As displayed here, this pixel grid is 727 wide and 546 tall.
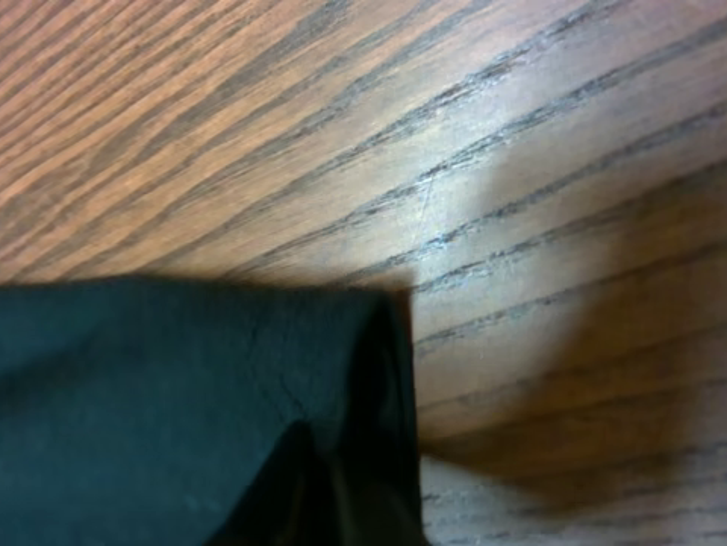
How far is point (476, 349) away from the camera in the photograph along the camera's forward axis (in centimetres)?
9.5

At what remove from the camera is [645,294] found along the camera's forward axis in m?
0.084

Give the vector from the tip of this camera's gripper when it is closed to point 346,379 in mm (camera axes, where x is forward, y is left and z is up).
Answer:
(10, -5, 12)

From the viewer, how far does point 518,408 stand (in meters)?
0.094

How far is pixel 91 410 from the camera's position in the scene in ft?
0.427

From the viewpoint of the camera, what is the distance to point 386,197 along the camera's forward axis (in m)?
0.096

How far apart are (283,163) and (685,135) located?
0.070 meters

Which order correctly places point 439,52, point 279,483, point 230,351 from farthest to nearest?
point 230,351, point 439,52, point 279,483

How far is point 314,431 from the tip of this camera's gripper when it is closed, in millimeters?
14

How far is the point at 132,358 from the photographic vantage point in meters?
0.123

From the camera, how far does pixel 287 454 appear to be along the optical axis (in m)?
0.077

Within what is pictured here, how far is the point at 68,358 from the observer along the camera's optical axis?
0.131 meters

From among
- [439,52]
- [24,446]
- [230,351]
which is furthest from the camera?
[24,446]

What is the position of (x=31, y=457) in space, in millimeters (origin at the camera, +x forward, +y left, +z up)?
(141, 102, -56)

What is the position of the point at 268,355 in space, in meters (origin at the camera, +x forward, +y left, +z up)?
(0.110, 0.021, -0.019)

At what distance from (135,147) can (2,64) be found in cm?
5.3

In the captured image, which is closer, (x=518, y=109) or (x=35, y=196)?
(x=518, y=109)

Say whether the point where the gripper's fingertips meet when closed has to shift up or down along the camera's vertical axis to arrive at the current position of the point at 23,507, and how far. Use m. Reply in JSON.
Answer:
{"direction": "down", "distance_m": 0.040}

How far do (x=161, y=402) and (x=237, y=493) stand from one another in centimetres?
3.0

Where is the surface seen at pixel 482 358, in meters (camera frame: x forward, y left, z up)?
(0.095, -0.022, -0.016)

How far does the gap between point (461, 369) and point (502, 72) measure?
5.4 centimetres

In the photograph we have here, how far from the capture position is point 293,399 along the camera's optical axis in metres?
0.109

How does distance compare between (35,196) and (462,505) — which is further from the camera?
(35,196)

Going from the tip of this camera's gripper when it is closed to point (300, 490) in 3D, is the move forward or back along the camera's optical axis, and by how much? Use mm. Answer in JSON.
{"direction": "back", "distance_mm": 26}

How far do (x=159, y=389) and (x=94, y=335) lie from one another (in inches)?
0.98

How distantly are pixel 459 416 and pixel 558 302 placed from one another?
0.029 metres

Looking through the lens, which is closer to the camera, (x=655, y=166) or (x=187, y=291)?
(x=655, y=166)
